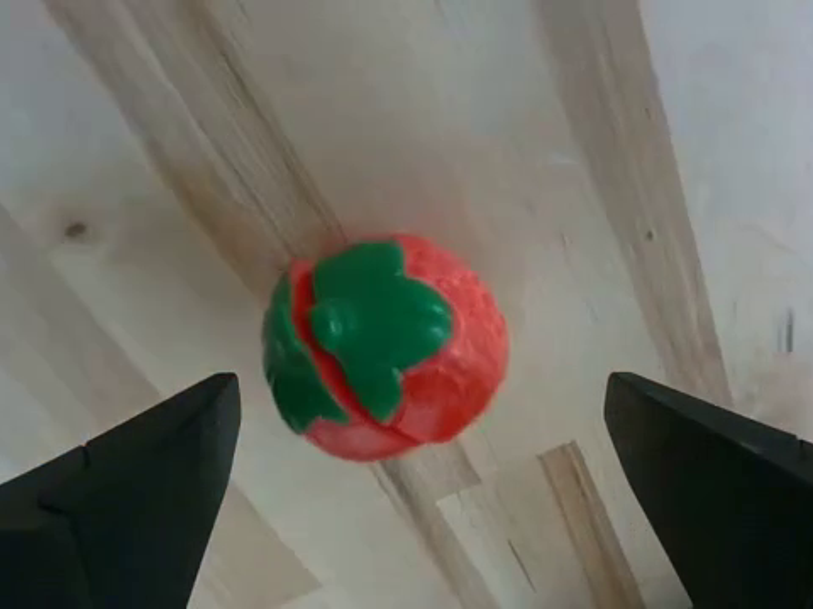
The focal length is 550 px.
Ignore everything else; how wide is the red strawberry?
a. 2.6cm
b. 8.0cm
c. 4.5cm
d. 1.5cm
c
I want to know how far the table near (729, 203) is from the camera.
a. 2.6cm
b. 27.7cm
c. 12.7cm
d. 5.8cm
c
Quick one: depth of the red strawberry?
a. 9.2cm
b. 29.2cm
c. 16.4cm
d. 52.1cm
a
